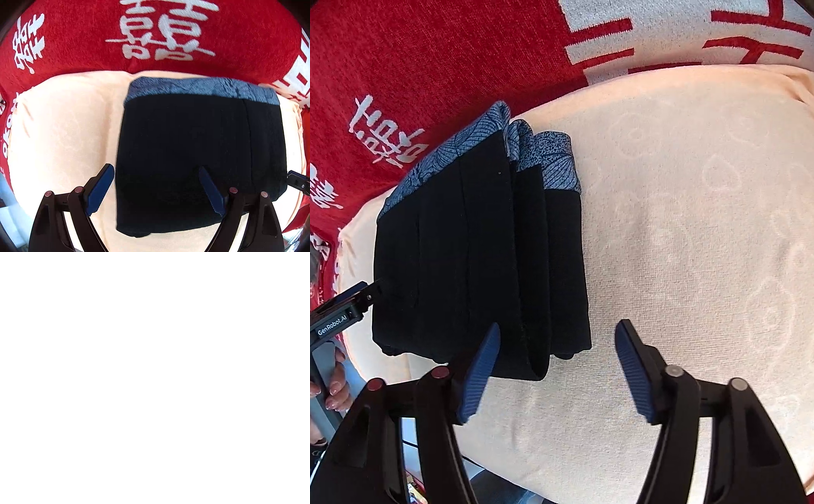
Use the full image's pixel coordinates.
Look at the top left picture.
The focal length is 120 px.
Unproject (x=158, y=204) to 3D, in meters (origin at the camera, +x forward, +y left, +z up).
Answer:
(0.111, -0.002, -0.077)

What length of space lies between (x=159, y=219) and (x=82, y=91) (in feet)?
0.803

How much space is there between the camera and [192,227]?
98 millimetres

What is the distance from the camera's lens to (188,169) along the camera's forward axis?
12.4cm

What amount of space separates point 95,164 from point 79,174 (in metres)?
0.041

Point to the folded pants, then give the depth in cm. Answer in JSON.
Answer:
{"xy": [193, 151], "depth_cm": 13.0}

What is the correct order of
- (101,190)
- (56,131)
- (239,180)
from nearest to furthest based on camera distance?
(101,190) → (239,180) → (56,131)

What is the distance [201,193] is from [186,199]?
0.017m

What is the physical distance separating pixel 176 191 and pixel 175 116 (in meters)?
0.088

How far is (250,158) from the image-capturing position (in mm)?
124

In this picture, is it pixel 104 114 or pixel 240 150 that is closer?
pixel 240 150

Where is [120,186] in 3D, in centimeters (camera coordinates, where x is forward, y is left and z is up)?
(12.4, 4.2, -6.2)

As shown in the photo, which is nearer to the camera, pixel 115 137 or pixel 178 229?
pixel 178 229

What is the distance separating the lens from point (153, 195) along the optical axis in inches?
4.56

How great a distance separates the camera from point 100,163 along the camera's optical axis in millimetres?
178

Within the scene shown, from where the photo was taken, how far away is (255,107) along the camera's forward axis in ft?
0.485

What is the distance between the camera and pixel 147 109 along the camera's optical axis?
15.2 centimetres

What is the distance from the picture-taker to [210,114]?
144mm
